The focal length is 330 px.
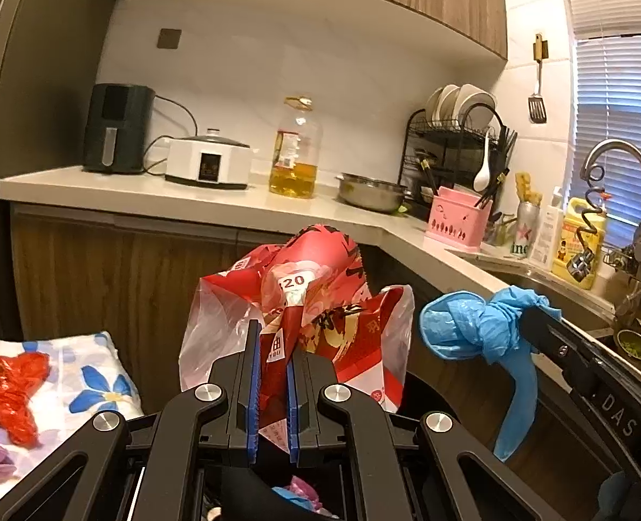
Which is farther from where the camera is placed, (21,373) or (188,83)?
(188,83)

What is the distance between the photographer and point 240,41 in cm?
104.1

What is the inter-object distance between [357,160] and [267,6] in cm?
74.2

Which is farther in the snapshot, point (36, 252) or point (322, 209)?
point (322, 209)

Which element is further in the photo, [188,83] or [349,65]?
[349,65]

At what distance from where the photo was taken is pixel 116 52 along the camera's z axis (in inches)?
35.64

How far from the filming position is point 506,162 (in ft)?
3.482

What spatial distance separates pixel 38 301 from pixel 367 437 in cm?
93.9

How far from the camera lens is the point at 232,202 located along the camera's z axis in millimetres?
706

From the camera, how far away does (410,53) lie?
1.225 meters

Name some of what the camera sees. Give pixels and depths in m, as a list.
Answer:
- red plastic bag [320, 316]: 0.128 m
- flowered cloth [99, 354]: 0.345 m

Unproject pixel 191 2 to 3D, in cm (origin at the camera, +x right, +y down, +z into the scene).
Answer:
(-46.8, -102.3, 92.4)

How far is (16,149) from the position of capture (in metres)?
0.538

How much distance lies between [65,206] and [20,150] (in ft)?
0.886

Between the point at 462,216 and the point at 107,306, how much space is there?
913 mm

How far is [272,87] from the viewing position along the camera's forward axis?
1136mm

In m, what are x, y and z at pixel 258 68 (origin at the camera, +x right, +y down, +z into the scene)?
(-0.219, -0.738, 1.097)

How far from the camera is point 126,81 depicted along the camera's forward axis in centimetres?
96.0
